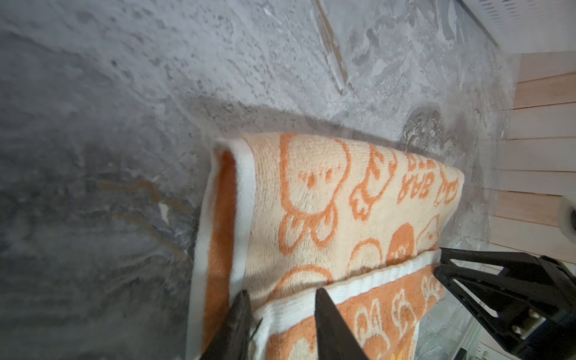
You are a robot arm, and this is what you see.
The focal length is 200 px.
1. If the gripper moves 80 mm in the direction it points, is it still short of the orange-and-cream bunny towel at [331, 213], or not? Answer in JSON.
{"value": false}
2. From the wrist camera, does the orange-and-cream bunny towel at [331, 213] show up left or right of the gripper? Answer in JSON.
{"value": "right"}
